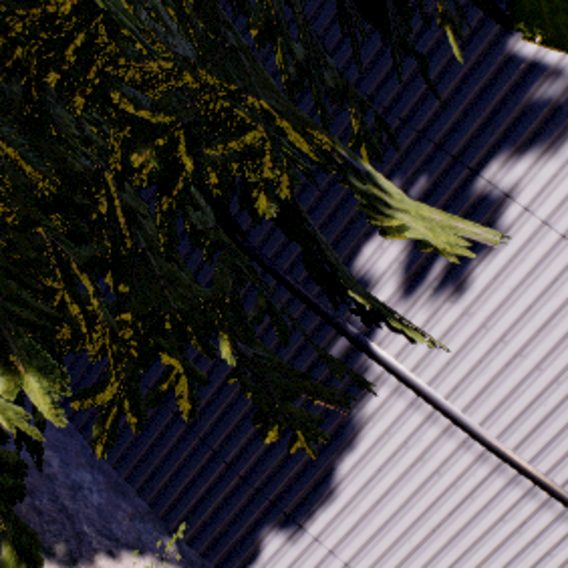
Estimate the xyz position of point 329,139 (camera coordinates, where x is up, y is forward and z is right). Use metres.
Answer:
(0.97, 4.41, 0.28)

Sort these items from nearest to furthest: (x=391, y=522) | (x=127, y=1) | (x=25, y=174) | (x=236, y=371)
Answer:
(x=127, y=1)
(x=25, y=174)
(x=236, y=371)
(x=391, y=522)

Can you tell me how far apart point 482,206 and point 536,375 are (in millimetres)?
1528

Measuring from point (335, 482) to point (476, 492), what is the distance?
1.26 meters

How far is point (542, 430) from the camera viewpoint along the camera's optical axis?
19.3 feet

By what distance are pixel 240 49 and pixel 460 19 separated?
79.5 inches

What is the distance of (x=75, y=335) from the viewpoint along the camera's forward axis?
4425 millimetres

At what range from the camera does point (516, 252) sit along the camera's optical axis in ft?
18.6

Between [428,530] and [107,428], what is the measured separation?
3.40 m

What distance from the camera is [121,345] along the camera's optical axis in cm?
464

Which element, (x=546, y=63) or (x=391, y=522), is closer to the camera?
(x=546, y=63)

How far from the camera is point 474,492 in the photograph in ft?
19.8

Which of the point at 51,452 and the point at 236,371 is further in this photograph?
the point at 51,452

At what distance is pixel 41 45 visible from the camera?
329 centimetres

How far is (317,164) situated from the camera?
5.84 m

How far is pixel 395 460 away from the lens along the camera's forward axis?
608 cm

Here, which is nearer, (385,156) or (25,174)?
(25,174)

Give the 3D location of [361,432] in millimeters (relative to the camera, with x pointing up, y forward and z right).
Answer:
(-1376, 6085, 685)

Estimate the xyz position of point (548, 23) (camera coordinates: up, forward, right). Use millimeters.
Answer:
(2005, 5208, 1999)

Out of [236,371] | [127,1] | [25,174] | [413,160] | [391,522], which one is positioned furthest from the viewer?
[391,522]

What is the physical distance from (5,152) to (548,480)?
208 inches

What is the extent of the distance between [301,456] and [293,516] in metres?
0.63

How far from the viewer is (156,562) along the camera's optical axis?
601 cm
